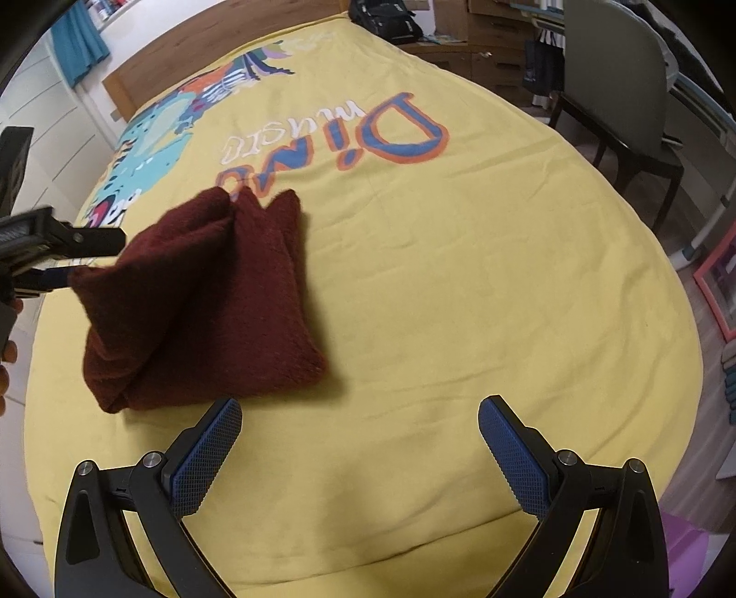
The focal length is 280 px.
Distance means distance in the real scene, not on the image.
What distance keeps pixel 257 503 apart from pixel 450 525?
151 mm

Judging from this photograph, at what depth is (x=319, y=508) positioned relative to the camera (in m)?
0.175

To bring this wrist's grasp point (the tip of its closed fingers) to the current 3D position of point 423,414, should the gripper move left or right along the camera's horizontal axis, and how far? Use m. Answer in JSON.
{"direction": "right", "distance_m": 0.042}

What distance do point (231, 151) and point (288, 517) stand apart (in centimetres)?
55.1

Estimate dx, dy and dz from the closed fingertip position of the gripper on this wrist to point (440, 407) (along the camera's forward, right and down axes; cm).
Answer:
(6.2, 5.5, 3.1)

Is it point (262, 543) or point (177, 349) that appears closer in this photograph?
point (262, 543)

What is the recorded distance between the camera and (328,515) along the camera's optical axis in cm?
17.2

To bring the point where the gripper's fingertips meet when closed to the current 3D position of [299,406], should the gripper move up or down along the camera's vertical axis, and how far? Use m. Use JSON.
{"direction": "down", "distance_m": 0.036}

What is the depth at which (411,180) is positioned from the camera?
0.289 meters

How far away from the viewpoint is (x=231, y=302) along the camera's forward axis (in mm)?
232

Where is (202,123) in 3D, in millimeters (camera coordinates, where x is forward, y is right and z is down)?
(591, -470, -556)

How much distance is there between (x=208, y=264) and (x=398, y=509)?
0.264m

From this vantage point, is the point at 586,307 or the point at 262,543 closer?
the point at 262,543

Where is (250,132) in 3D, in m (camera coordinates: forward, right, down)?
(0.446, -0.223, -0.360)

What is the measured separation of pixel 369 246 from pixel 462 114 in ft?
1.042

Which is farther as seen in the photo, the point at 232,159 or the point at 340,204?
the point at 232,159

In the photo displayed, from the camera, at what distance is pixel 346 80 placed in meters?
0.519

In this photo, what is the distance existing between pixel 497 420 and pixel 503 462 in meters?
0.016

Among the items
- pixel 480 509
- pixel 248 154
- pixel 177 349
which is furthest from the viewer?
pixel 248 154

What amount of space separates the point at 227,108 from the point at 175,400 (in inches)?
31.89

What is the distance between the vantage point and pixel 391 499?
6.70 inches

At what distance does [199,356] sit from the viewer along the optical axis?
0.221 meters

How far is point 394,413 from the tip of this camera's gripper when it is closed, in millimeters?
79

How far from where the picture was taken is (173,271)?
20.0 centimetres

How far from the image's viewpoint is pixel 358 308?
0.774 feet

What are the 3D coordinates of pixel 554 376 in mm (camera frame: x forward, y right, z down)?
(180, 148, 48)

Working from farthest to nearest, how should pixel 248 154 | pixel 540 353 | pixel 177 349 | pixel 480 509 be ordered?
pixel 248 154 → pixel 177 349 → pixel 540 353 → pixel 480 509
